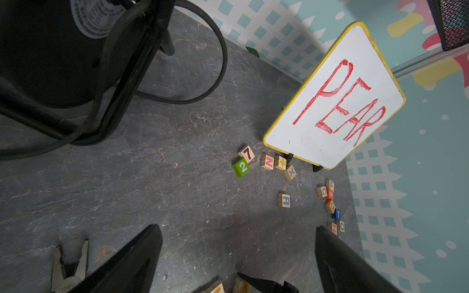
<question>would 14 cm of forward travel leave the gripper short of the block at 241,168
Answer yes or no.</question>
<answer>yes</answer>
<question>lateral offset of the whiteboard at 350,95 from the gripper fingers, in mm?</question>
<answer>266 mm to the right, more or less.</answer>
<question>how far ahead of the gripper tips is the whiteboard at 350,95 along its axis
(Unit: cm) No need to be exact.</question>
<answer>32 cm forward.</answer>
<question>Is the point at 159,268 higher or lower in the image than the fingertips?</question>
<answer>The point at 159,268 is lower in the image.</answer>
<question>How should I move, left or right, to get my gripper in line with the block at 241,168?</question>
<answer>Looks like right.</answer>
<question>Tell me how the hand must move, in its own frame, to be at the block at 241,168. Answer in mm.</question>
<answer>The gripper should go 12 mm to the right, 121 mm down and 233 mm forward.</answer>
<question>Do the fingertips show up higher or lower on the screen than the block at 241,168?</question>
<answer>In the picture, the fingertips appear lower than the block at 241,168.</answer>
